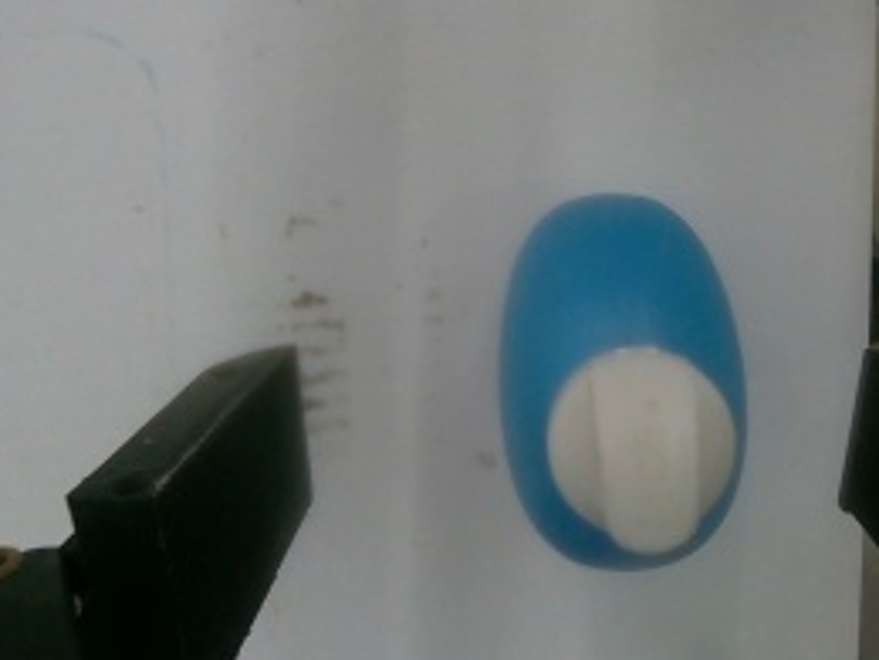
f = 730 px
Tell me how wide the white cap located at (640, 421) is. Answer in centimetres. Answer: About 3.2 centimetres
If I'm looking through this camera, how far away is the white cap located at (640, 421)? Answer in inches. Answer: About 4.7 inches
